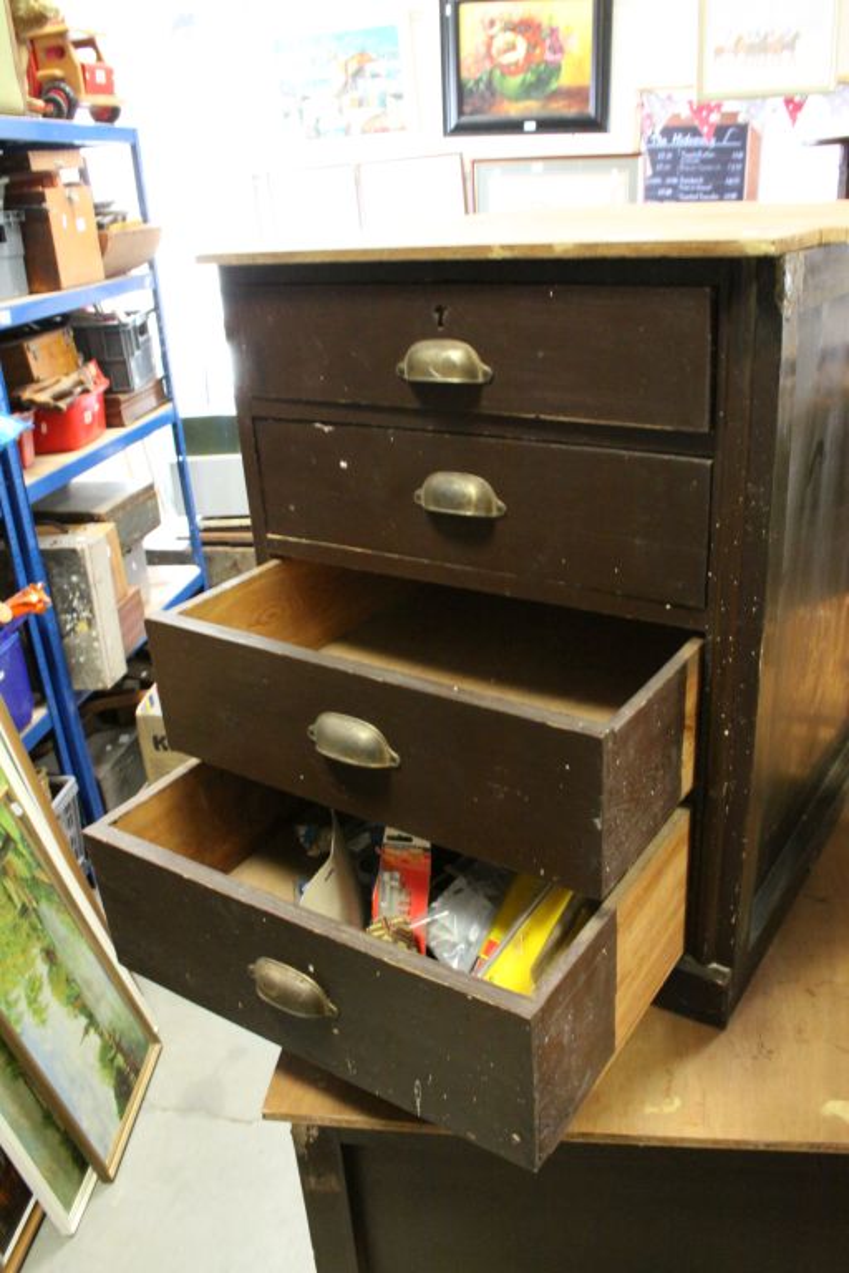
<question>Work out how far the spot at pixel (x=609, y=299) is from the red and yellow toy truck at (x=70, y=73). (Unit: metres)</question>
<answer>1.78</answer>
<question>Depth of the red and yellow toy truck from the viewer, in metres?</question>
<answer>2.86</answer>
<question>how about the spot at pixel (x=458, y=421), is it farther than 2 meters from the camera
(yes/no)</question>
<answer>No</answer>
